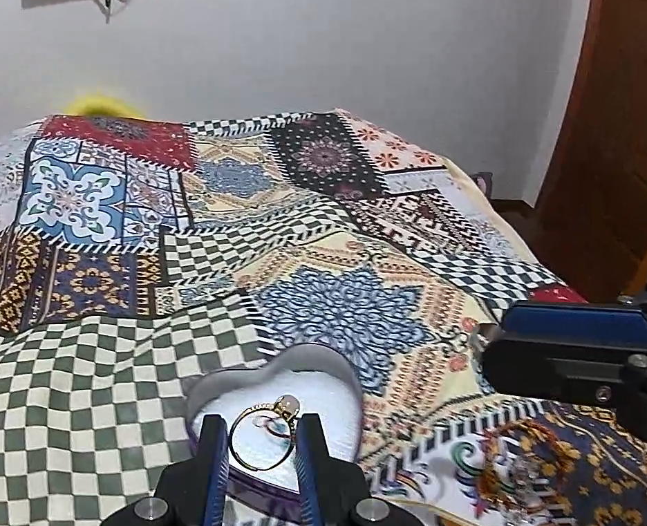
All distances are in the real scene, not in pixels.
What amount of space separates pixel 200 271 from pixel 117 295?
3.53 inches

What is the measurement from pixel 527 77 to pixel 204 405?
2.095 meters

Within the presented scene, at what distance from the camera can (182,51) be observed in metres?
1.156

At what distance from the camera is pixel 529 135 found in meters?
1.959

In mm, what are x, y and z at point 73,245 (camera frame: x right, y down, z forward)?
(-255, -26, 385)

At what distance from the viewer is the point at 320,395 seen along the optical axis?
0.771 feet

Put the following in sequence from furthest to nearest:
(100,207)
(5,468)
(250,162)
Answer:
(250,162), (100,207), (5,468)

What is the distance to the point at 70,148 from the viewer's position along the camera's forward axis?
460mm

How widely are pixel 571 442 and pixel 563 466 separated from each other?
1.09 inches

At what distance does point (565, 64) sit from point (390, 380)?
7.261 ft

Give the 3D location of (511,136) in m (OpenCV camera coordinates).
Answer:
(0.947, -0.648, 1.914)

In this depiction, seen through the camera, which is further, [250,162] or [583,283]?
[583,283]

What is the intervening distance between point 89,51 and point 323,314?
120.3 cm

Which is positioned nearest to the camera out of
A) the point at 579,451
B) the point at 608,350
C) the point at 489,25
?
the point at 608,350

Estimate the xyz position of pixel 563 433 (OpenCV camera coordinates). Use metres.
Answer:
(0.161, 0.103, 0.229)

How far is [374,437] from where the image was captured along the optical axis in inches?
9.26

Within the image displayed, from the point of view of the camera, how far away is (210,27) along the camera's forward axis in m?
1.150

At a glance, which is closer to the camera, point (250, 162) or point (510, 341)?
point (510, 341)

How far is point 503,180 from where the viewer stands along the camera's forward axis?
2065 mm

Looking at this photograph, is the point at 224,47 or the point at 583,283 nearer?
the point at 224,47

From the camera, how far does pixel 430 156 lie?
72.5 centimetres

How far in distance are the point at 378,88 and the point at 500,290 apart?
4.384ft

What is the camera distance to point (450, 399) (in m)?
0.236
